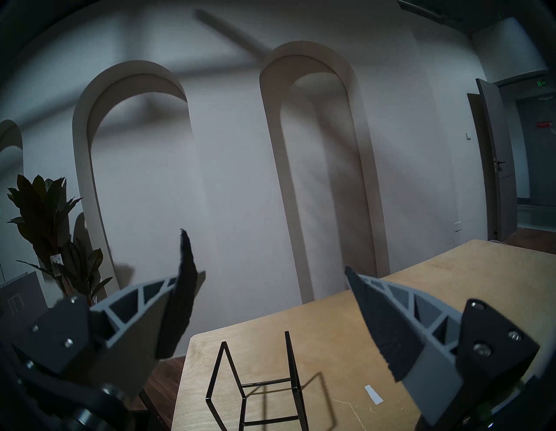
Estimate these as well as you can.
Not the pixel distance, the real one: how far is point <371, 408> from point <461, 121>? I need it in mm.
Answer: 3084 millimeters.
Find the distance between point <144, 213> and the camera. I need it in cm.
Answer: 144.0 centimeters.
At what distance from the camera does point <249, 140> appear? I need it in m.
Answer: 1.384 meters.
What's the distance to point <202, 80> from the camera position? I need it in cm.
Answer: 129.4 centimeters.
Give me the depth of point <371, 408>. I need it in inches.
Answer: 11.2 inches.
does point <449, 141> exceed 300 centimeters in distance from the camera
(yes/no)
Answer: No.
